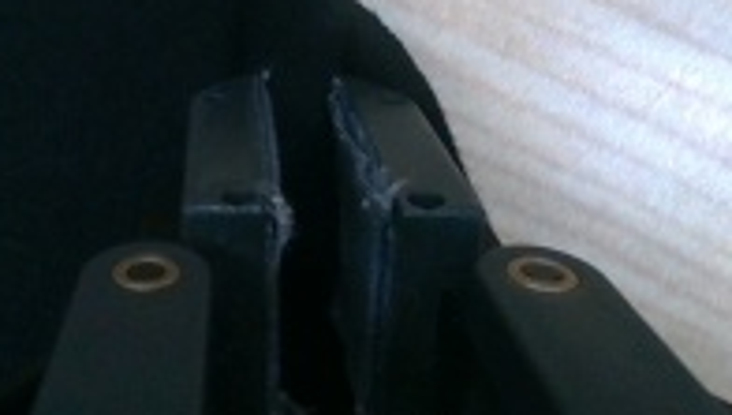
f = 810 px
From where the picture was taken, pixel x=494, y=286 is about 0.074 m away.
Pixel x=46, y=192 has a depth from the camera of 0.094 m.
In camera coordinates, pixel x=375, y=80 has a depth of 0.100 m.
The distance from pixel x=375, y=80 to pixel x=588, y=293 is 0.038 m.
For pixel x=382, y=39 versus pixel x=588, y=293, closer to the camera is pixel x=588, y=293.
In camera coordinates, pixel x=416, y=413 has a depth of 0.085 m.
Along the camera's viewing axis, pixel x=173, y=252 is 0.073 m out.
Going straight from pixel x=494, y=286 to pixel x=46, y=192 covers 0.054 m.
